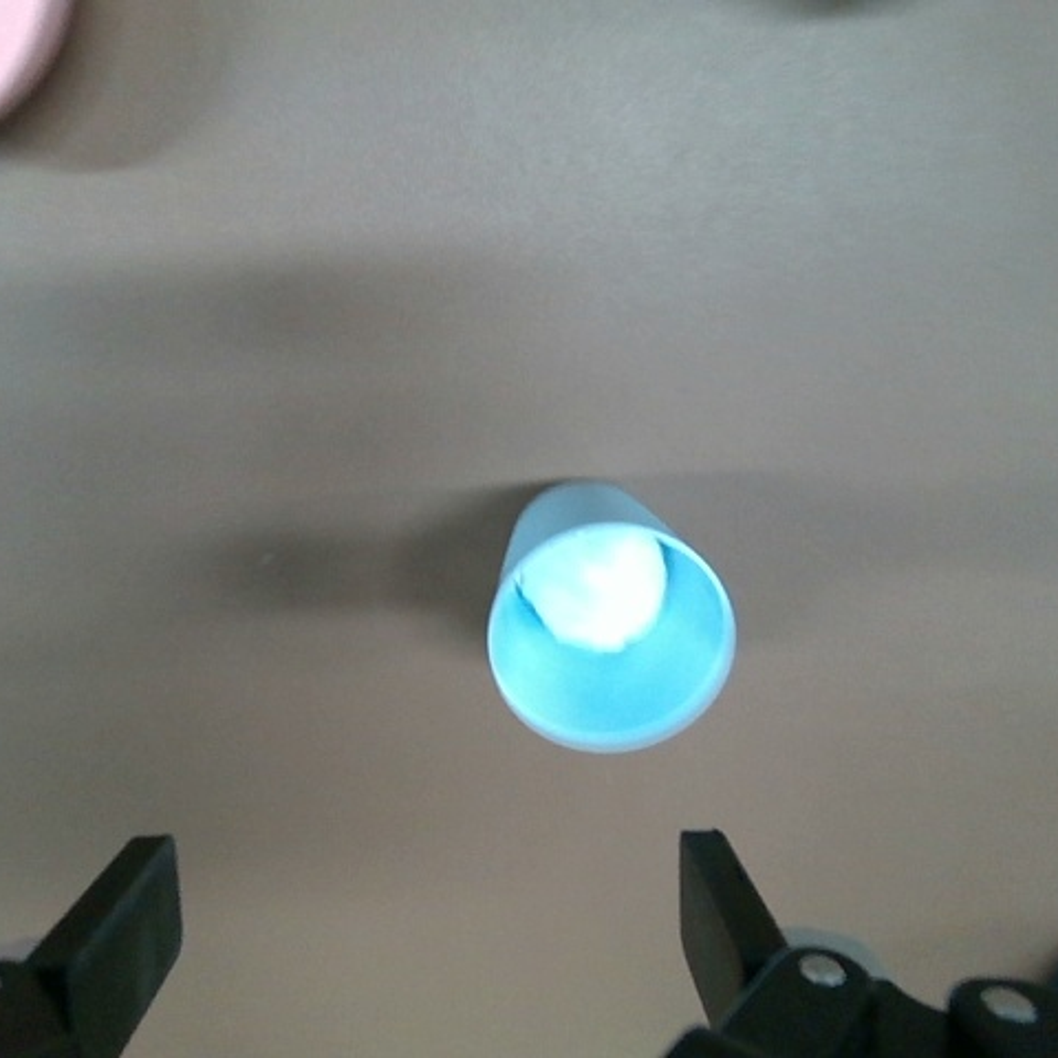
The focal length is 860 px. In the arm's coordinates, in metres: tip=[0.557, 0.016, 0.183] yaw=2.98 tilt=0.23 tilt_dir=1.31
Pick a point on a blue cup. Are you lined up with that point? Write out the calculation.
Blue cup: at (598, 688)
Going straight down, the gripper lands at: (466, 525)
Gap right in the image: about 0.048 m
Gap up in the image: about -0.045 m
Image right, in the arm's axes = (cos(yaw), sin(yaw)) = (cos(2.98), sin(2.98)) = (-0.987, 0.161)
Image up, in the arm's axes = (-sin(yaw), cos(yaw)) = (-0.161, -0.987)
Move = gap right * image right + gap up * image up = 0.048 * (-0.987, 0.161) + (-0.045) * (-0.161, -0.987) = (-0.040, 0.052) m
New position = tip + move = (0.557, 0.016) + (-0.040, 0.052) = (0.517, 0.068) m
Length of the move = sqrt((-0.040)^2 + 0.052^2) = 0.066 m
Lined up (within 0.02 m)? 0.066 >= 0.02, so no
